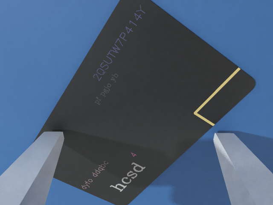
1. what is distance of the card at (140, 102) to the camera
3.5 in.
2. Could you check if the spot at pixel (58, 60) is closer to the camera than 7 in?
Yes.
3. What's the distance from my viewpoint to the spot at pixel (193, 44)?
3.0 in.
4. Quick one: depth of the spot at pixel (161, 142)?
3.9 in.
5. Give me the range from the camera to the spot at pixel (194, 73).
3.2 in.
